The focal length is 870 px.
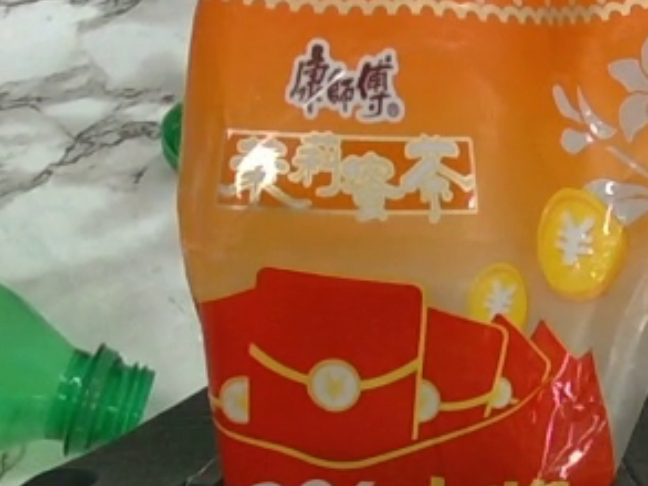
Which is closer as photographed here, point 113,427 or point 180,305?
point 113,427

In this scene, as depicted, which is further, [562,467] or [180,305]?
[180,305]

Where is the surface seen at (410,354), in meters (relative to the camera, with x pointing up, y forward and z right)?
(-0.009, 0.073, 0.007)

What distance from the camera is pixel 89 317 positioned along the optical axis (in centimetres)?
30.7

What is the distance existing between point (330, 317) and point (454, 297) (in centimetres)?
1.0

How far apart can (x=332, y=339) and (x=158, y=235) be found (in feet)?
0.841

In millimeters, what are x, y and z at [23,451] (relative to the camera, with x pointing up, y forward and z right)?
(-63, 285, -90)

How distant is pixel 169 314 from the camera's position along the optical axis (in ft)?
1.019

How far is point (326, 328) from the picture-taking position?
7.4 cm

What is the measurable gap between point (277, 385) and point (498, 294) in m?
0.020

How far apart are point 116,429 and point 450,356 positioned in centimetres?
20.2

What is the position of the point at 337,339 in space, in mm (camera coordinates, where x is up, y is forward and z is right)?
(-8, 74, 1)

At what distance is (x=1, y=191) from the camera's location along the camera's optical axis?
1.059 ft

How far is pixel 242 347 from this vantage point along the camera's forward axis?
0.250 feet

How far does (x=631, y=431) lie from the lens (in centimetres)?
8.2

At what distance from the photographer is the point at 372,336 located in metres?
0.073

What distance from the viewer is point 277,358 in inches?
2.96

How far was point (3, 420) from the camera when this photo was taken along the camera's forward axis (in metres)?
0.250

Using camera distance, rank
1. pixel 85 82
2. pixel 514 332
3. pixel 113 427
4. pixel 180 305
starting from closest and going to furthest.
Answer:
pixel 514 332, pixel 113 427, pixel 180 305, pixel 85 82

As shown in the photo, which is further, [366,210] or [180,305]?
[180,305]

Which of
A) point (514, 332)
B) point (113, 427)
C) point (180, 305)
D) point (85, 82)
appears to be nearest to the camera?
point (514, 332)

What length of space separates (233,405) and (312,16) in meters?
0.034

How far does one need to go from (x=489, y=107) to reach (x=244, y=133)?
0.021 meters
